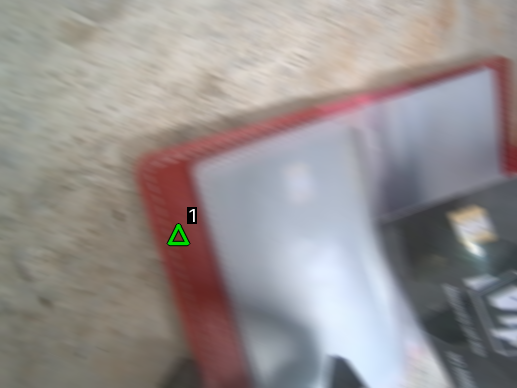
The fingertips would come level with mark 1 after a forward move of 1.6 cm.
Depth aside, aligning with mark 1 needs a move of 2.3 cm left and 3.6 cm up.
